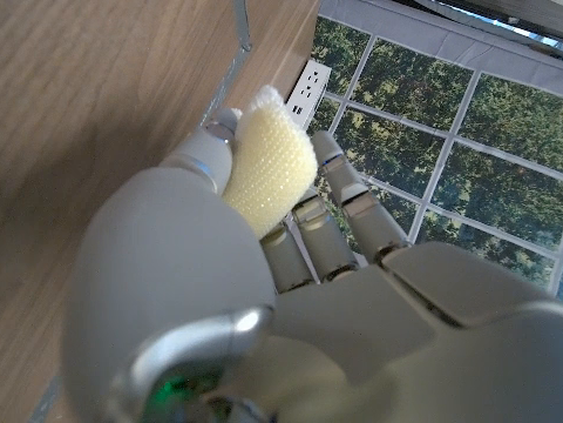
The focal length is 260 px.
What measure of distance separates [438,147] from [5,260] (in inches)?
22.87

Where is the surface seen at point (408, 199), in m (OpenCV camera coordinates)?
(0.218, -0.019, 0.483)

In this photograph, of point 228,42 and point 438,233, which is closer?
point 228,42

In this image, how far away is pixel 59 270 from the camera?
0.431 ft

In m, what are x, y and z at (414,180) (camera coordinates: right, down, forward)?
(0.231, -0.050, 0.491)

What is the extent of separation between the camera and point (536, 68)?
0.525 meters

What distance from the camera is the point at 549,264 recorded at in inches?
17.57

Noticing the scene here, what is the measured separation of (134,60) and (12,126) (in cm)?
6.3

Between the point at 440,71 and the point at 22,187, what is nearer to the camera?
the point at 22,187

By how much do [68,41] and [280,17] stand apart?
0.803ft

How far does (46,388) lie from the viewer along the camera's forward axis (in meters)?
0.159

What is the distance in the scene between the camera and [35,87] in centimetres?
8.9

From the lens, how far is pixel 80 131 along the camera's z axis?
0.113 meters

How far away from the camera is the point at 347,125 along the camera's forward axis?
0.531 metres

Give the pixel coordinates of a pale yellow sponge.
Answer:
(268, 175)

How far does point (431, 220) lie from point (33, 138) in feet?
1.689

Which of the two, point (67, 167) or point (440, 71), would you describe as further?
point (440, 71)

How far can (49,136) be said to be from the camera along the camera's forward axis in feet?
0.331
